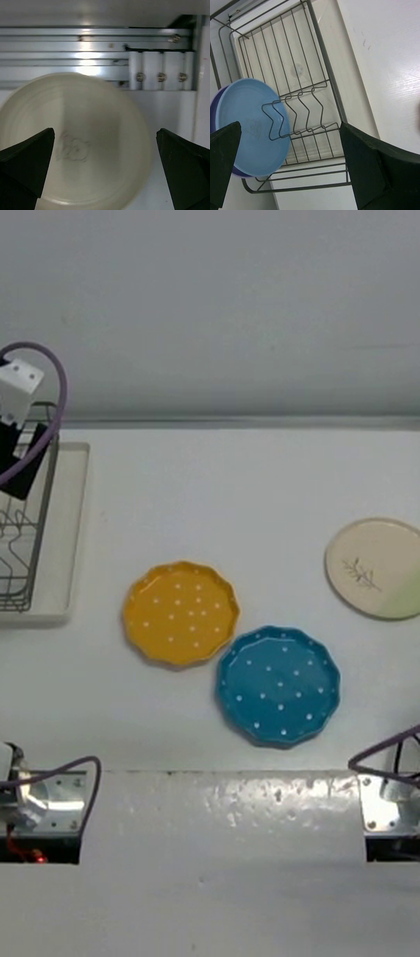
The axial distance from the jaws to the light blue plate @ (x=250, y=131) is 10.2cm.
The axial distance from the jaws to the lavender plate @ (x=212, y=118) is 8.5cm.
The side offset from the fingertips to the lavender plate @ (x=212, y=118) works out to 13.3cm to the left.
